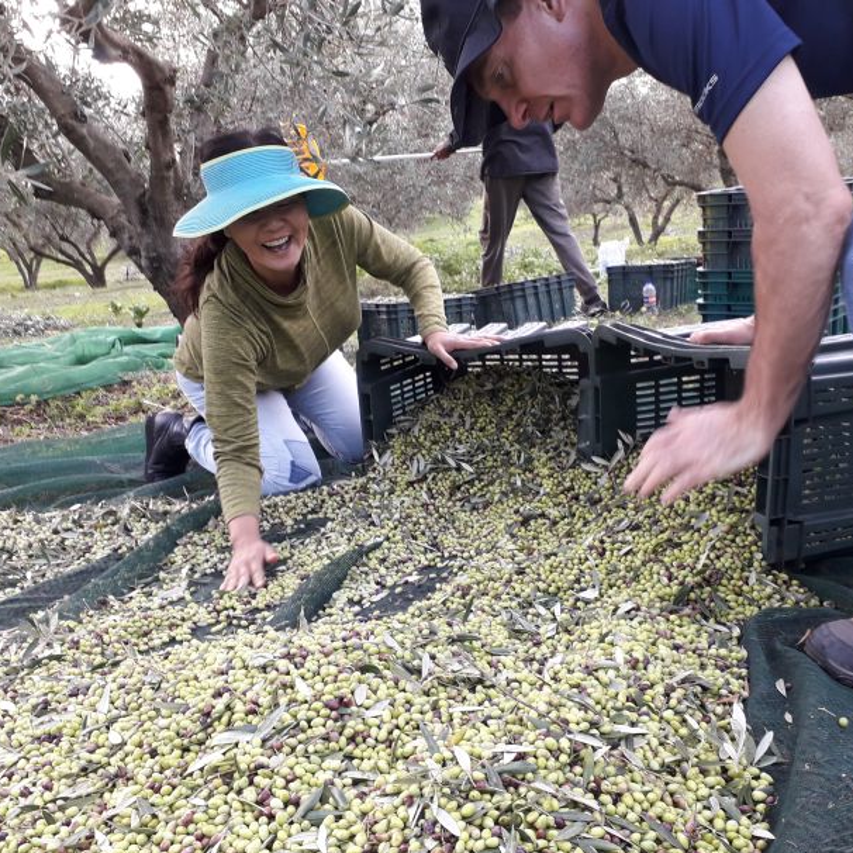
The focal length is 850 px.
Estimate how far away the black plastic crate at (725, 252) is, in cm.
402.3
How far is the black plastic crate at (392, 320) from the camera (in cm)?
487.9
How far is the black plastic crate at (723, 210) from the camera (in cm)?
403.1
